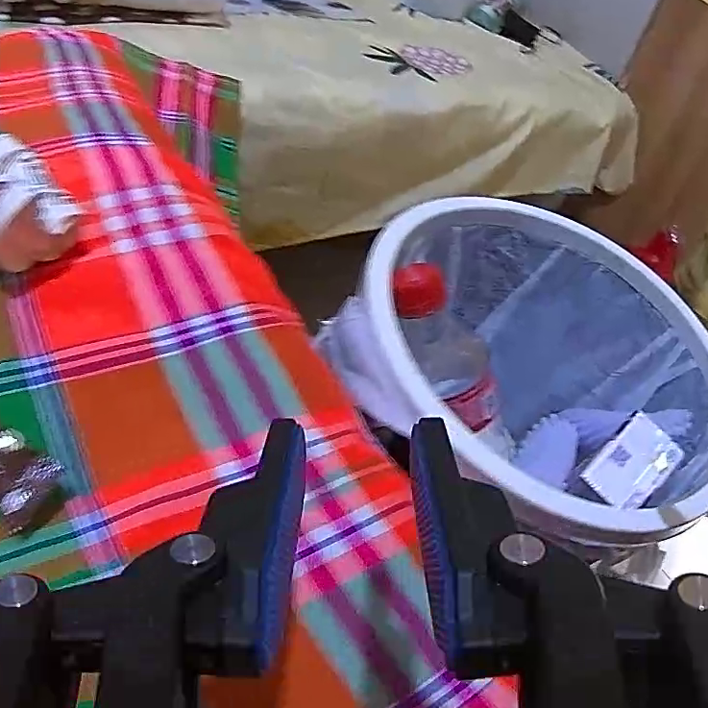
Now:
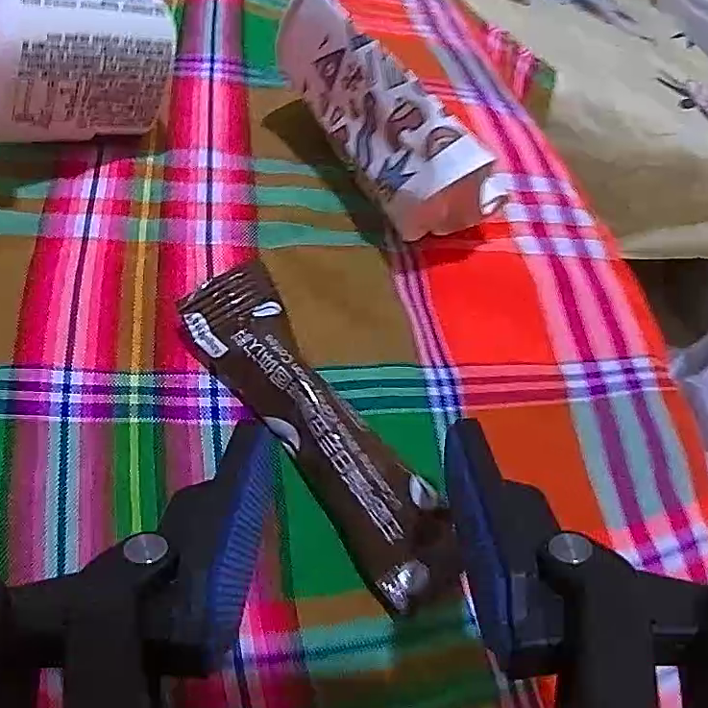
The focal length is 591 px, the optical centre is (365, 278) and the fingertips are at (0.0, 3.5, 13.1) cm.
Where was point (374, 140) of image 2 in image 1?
out of view
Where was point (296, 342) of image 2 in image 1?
out of view
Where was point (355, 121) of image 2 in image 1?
out of view
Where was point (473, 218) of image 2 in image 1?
[63, 240]
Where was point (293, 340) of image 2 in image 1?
out of view
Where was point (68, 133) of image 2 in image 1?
out of view
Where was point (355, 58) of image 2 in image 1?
out of view
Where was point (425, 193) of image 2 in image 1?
out of view
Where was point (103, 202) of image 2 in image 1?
out of view
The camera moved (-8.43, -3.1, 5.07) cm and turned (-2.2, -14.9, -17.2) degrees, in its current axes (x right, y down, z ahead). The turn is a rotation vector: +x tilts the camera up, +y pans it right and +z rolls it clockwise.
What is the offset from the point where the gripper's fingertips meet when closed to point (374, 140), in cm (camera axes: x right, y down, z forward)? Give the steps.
Same point in image 1: out of view, so can't triangulate
Depth: about 16.1 cm
Right of the camera = (x - centre x) * depth / focal length = (374 - 365) * 16.1 / 591 = 0.2 cm
Down from the camera = (y - centre y) * depth / focal length = (140 - 278) * 16.1 / 591 = -3.8 cm
Offset = (right, down, depth) - fingertips = (0.2, -3.8, 16.1) - (0.0, 3.5, 13.1) = (0.2, -7.3, 3.0) cm
If I closed now, would that point be between the fingertips? no
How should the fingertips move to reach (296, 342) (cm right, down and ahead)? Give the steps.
Same point in image 1: out of view, so can't triangulate
Depth: about 14.7 cm
Right of the camera = (x - centre x) * depth / focal length = (296 - 365) * 14.7 / 591 = -1.7 cm
Down from the camera = (y - centre y) * depth / focal length = (342 - 278) * 14.7 / 591 = 1.6 cm
Offset = (right, down, depth) - fingertips = (-1.7, 1.6, 14.7) - (0.0, 3.5, 13.1) = (-1.7, -1.9, 1.6) cm
If I closed now, would that point be between the fingertips? no
